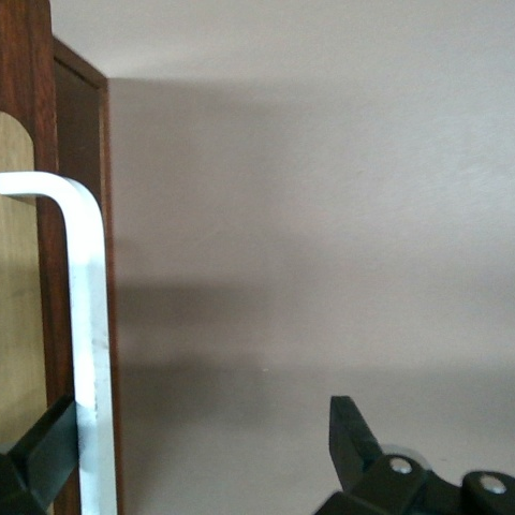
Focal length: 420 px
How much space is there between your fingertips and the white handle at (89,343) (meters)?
0.061 m.
